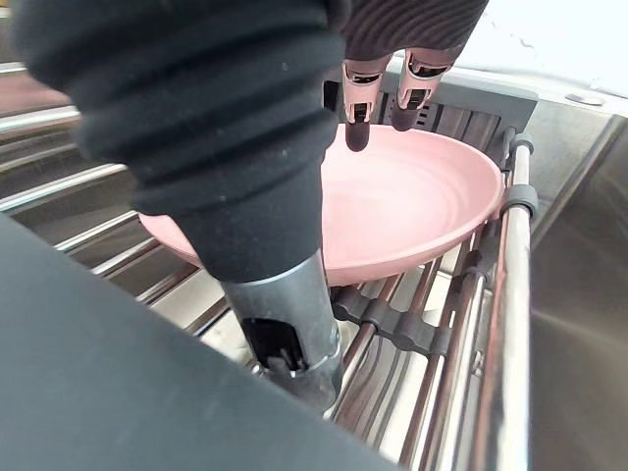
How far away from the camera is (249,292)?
6.7 centimetres

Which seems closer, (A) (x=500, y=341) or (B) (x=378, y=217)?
(A) (x=500, y=341)

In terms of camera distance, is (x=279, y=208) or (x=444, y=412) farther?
(x=444, y=412)

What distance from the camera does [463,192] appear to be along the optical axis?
0.204m

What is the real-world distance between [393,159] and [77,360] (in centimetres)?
25.3

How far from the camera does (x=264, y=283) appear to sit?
0.065 metres

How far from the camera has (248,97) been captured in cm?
4.2

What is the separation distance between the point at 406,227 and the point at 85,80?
0.630ft

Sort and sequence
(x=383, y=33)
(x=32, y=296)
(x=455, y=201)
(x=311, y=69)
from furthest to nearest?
(x=455, y=201) > (x=383, y=33) > (x=32, y=296) > (x=311, y=69)

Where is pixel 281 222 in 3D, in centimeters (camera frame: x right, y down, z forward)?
(-0.5, -0.5, 5.5)

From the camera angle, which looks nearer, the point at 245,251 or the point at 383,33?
the point at 245,251

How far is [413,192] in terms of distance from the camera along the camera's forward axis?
0.239 metres

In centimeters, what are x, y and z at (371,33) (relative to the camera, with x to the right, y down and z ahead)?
(2.1, -6.8, 9.5)

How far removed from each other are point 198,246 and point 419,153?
0.768ft

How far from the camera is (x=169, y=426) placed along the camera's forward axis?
0.165 feet

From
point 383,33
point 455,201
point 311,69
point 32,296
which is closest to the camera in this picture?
point 311,69

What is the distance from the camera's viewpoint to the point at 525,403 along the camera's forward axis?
0.202 feet

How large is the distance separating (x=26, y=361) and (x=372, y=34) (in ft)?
0.405

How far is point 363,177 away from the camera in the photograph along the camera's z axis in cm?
25.9

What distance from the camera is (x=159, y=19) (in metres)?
0.036

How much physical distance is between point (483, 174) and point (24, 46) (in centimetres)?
22.1

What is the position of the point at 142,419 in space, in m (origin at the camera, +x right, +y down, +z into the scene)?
(-0.028, 0.029, 0.051)
